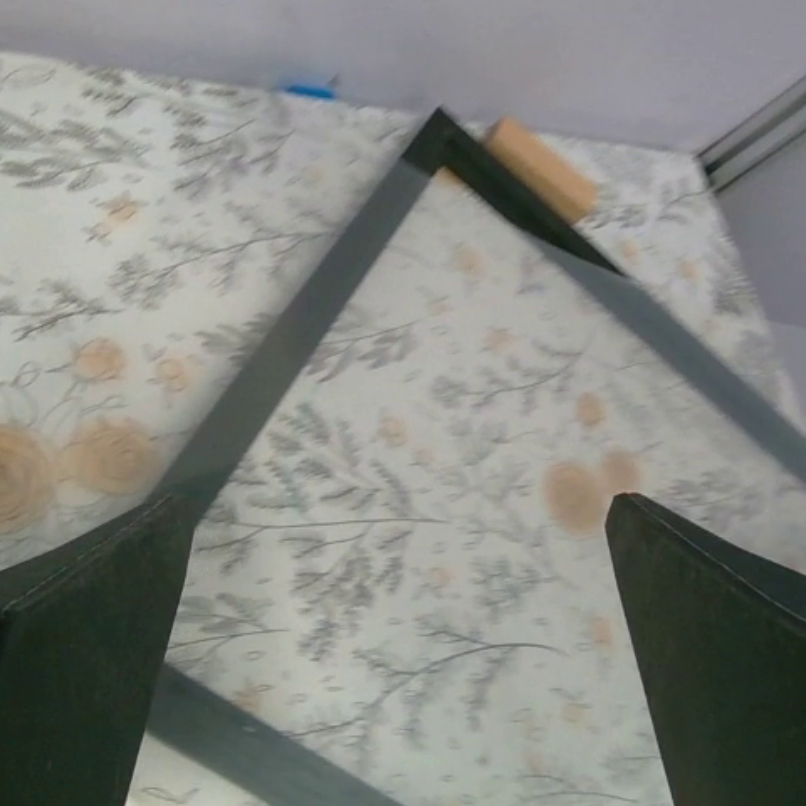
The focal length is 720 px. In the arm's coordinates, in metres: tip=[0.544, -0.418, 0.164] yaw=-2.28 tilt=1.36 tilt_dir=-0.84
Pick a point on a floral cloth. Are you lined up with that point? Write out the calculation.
Floral cloth: pixel (15, 234)
Going straight down, the gripper lands at: (201, 609)
Offset right in the image ~ -0.089 m
Offset up in the image ~ 0.130 m
Image right, in the arm's axes = (cos(yaw), sin(yaw)) = (cos(-2.28), sin(-2.28)) = (-0.651, -0.759)
Image up, in the arm's axes = (-sin(yaw), cos(yaw)) = (0.759, -0.651)
Move = offset right * image right + offset up * image up = -0.089 * (-0.651, -0.759) + 0.130 * (0.759, -0.651) = (0.157, -0.017) m
New position = tip + move = (0.544, -0.418) + (0.157, -0.017) = (0.701, -0.435) m
Length of the move = sqrt(0.157**2 + (-0.017)**2) = 0.158 m
Lined up (within 0.02 m)? 0.158 >= 0.02, so no
